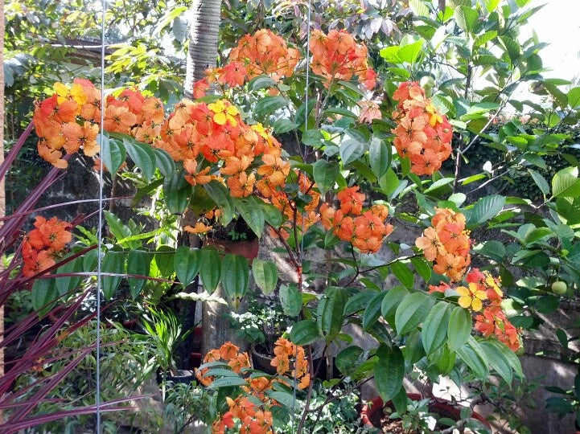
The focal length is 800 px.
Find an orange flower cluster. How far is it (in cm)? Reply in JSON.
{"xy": [223, 146], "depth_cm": 134.5}
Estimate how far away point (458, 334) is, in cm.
129.7
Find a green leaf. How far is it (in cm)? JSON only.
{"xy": [388, 371], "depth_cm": 142.2}
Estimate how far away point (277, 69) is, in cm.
161.8
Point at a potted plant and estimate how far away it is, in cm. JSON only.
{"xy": [165, 346], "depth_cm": 241.9}
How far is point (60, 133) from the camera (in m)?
1.310
